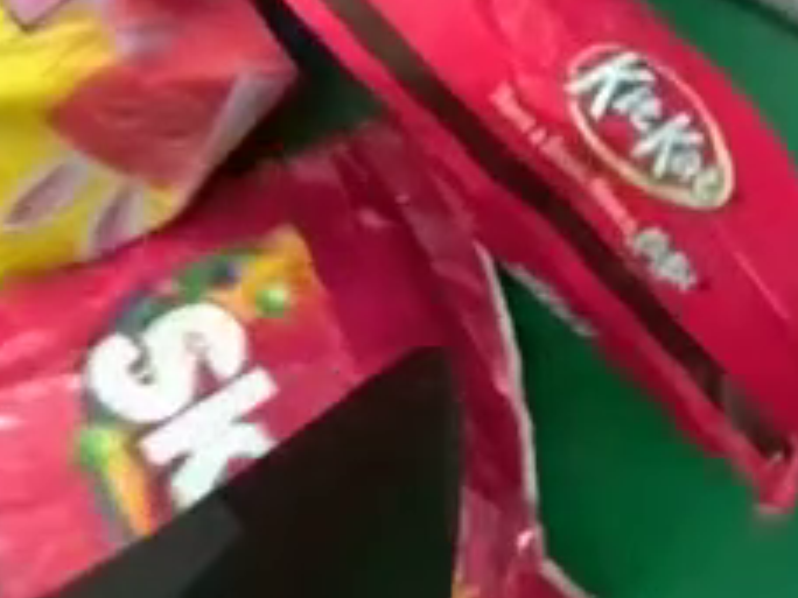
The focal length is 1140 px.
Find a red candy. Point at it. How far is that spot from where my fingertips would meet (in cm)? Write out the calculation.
Where the fingertips would meet: at (669, 414), depth ~ 10.9 cm
Red candy: at (614, 166), depth ~ 10.3 cm
Forward = object depth - fingertip depth = 10.3 - 10.9 = -0.6 cm
Right of the fingertips ~ -0.5 cm
Down from the fingertips ~ -2.3 cm
Total distance = sqrt(forward**2 + right**2 + down**2) = sqrt((-0.6)**2 + (-0.5)**2 + (-2.3)**2) = 2.4 cm
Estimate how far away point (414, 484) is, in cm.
8.4
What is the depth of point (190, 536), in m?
0.07
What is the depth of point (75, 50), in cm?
10.9
